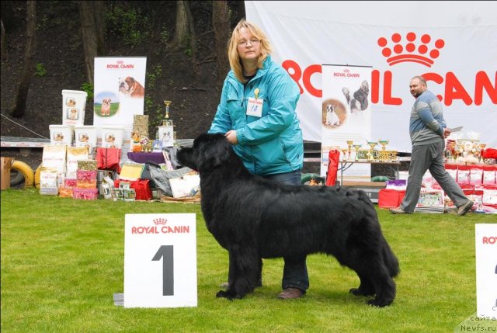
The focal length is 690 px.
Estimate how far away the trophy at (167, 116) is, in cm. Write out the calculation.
Opposite edges: (167, 100), (167, 126)
Physical size ≈ 37.5 cm
Size in the image = 126 - 100 = 26 px
Depth = focal length · physical size / size in the image = 690 · 37.5 / 26 = 995.2 cm
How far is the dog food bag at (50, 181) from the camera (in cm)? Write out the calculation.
Opposite edges: (48, 169), (48, 195)
Physical size ≈ 35.9 cm
Size in the image = 195 - 169 = 26 px
Depth = focal length · physical size / size in the image = 690 · 35.9 / 26 = 952.7 cm
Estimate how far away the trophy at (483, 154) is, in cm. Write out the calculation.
Opposite edges: (484, 144), (484, 162)
Physical size ≈ 24.3 cm
Size in the image = 162 - 144 = 18 px
Depth = focal length · physical size / size in the image = 690 · 24.3 / 18 = 931.5 cm
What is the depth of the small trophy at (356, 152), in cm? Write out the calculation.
Opposite edges: (356, 144), (355, 161)
Physical size ≈ 23.0 cm
Size in the image = √((356 - 355)² + (161 - 144)²) = 17 px
Depth = focal length · physical size / size in the image = 690 · 23.0 / 17 = 933.5 cm
